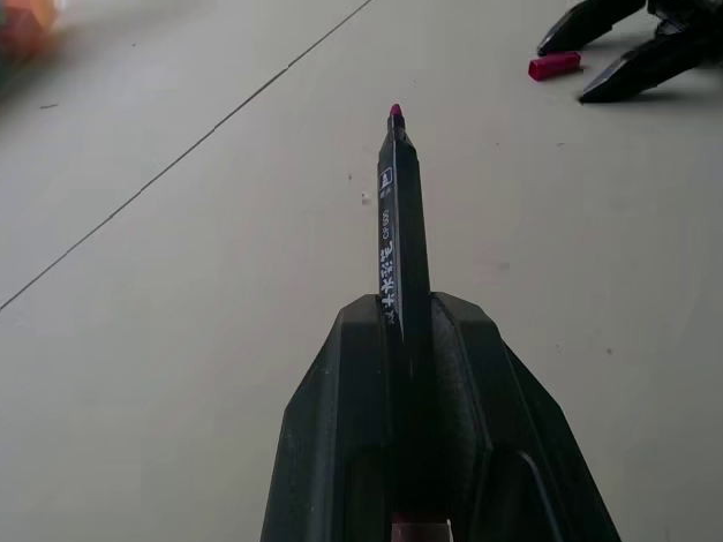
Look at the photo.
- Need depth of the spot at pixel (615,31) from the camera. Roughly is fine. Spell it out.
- Thirty centimetres
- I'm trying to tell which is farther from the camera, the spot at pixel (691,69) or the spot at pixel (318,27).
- The spot at pixel (318,27)
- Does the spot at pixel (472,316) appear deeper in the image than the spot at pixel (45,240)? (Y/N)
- N
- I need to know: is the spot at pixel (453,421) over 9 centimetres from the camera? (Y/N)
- N
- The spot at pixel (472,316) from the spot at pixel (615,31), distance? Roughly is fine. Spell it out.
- Thirty-one centimetres
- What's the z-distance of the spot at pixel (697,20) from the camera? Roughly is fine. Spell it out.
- Twenty-five centimetres
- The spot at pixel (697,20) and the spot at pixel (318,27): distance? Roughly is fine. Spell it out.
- Twenty-three centimetres
